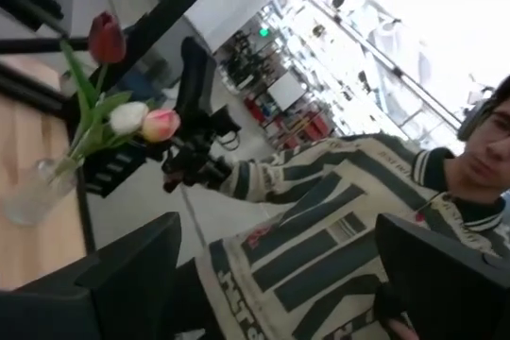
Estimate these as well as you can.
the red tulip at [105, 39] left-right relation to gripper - Left.
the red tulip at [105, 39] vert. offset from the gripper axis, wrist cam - Up 0.077 meters.
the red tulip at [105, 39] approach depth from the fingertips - 0.234 meters.
